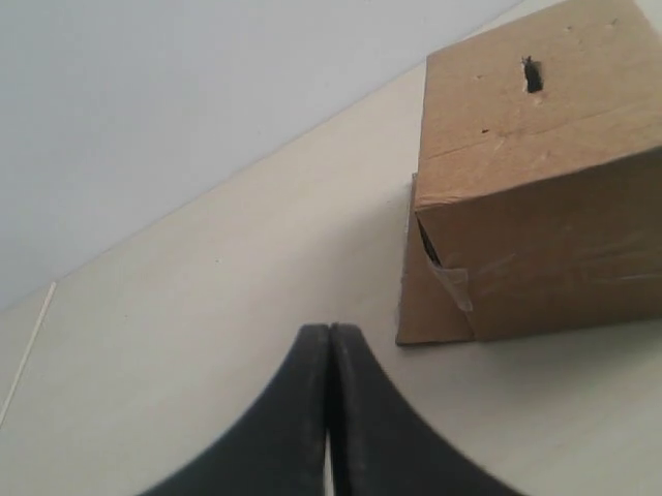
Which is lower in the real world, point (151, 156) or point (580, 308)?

point (580, 308)

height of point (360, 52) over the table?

5.3 cm

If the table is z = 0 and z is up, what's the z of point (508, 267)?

6.3 cm

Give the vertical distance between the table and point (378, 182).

0.0 cm

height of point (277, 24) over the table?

13.7 cm

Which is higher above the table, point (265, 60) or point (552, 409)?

point (265, 60)

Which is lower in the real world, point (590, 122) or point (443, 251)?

point (443, 251)

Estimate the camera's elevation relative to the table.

25.9 cm

